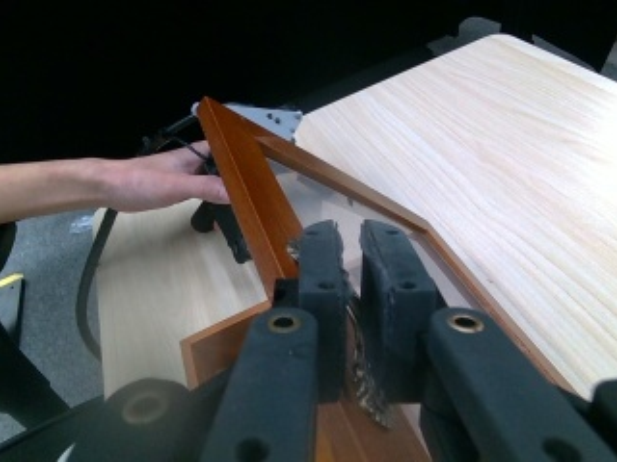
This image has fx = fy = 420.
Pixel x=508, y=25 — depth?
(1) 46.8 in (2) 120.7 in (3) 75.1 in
(1)
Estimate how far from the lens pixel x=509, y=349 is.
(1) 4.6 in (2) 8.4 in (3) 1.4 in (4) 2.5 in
(4)
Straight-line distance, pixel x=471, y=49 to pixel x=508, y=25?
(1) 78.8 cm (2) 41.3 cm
(1)
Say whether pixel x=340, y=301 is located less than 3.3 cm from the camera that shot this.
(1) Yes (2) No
(2)
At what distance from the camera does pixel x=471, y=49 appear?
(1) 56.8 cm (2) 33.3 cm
(1)
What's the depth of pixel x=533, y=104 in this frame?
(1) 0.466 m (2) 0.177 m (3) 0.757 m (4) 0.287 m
(1)
